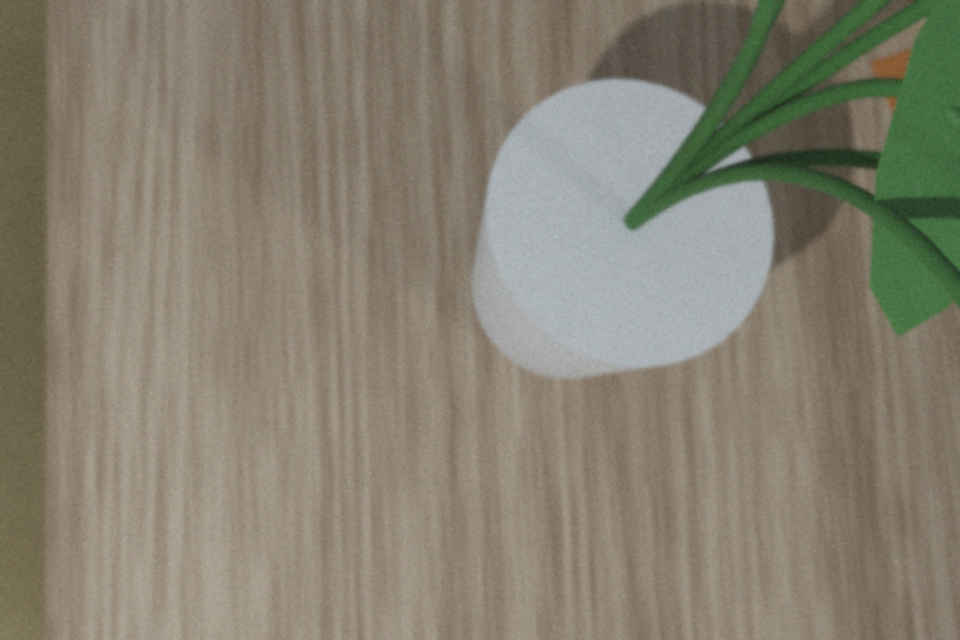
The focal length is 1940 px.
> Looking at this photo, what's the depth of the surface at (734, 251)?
528 mm
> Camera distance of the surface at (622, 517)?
580 mm
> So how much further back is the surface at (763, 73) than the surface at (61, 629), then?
89 mm
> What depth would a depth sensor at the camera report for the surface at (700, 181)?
465 mm
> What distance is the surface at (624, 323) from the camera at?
516 mm
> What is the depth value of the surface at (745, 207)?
532 mm
